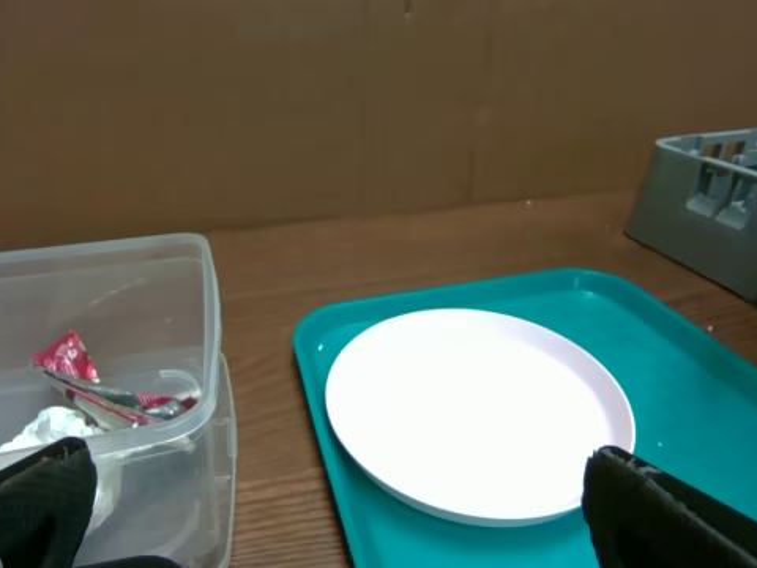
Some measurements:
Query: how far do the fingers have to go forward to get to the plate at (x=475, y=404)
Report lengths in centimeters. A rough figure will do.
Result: 20 cm.
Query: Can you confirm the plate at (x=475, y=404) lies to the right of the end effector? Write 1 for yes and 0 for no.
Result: 1
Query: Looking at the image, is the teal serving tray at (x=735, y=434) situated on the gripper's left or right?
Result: Right.
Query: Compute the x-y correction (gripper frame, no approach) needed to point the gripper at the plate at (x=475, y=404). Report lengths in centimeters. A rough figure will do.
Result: Right by 9 cm, down by 15 cm.
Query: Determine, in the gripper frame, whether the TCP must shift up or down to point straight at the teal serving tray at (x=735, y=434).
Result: Down.
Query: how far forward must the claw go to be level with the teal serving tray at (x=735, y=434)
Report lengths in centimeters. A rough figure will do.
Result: 17 cm.
